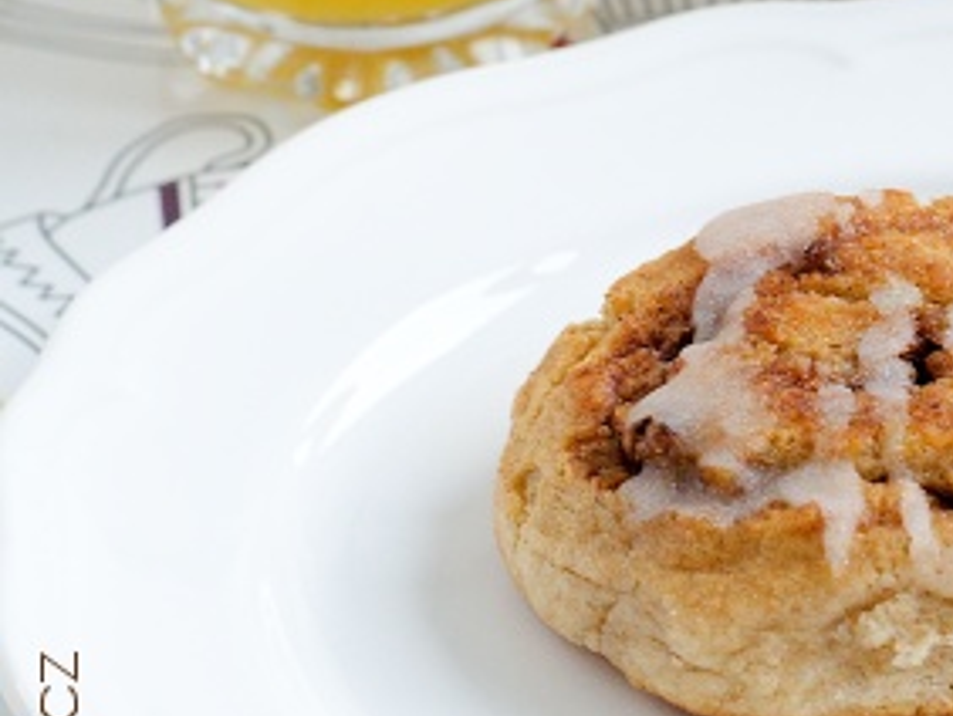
What's the depth of the glass base at pixel 380,45 in this frame?
=> Depth: 68.5 cm.
Compute the depth of pixel 566,670 in camera coordinates.
=> It's 56.5 cm away.
Does pixel 444,511 fall at a range of less than 100 cm from the camera? Yes or no?
=> Yes
